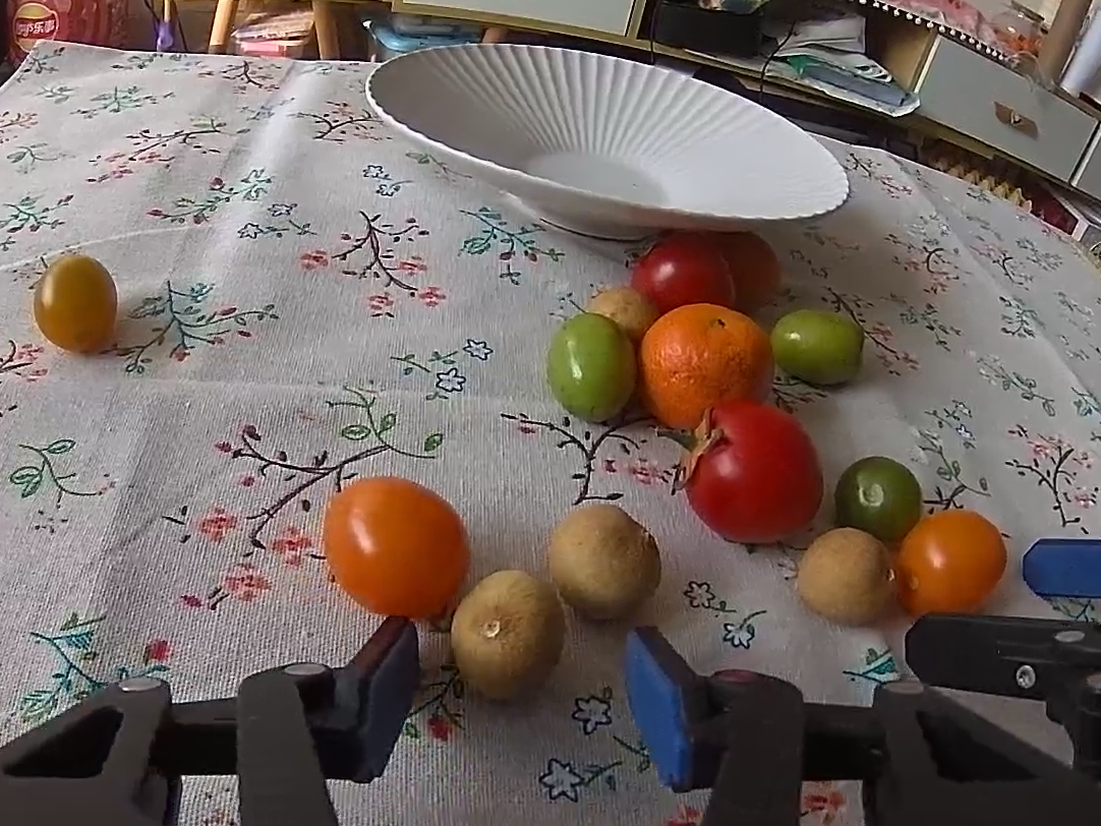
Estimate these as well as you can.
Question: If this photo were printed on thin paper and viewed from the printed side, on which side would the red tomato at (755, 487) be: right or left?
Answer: Right

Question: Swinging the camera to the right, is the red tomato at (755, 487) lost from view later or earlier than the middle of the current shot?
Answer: Later

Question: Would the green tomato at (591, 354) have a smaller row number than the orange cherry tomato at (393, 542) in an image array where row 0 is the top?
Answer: Yes

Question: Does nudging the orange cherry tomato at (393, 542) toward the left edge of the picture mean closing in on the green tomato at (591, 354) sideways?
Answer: No

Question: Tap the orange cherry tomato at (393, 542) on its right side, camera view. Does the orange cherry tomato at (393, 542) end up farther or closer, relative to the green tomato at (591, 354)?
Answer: Farther

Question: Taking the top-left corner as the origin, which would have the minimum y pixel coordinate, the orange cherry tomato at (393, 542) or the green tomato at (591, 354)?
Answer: The green tomato

